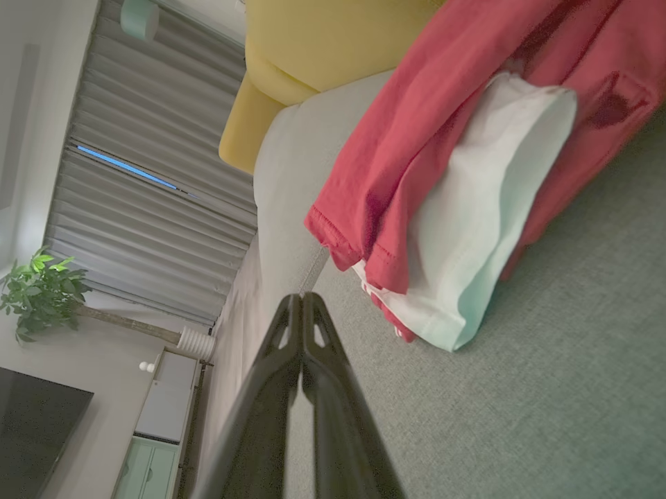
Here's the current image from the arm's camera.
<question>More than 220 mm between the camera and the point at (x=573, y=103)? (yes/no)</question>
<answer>no</answer>
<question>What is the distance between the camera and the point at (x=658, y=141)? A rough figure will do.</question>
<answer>About 14 cm.</answer>
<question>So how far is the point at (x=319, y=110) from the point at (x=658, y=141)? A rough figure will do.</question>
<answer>90 cm or so.</answer>
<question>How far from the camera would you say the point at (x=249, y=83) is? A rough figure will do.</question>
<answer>About 248 cm from the camera.</answer>
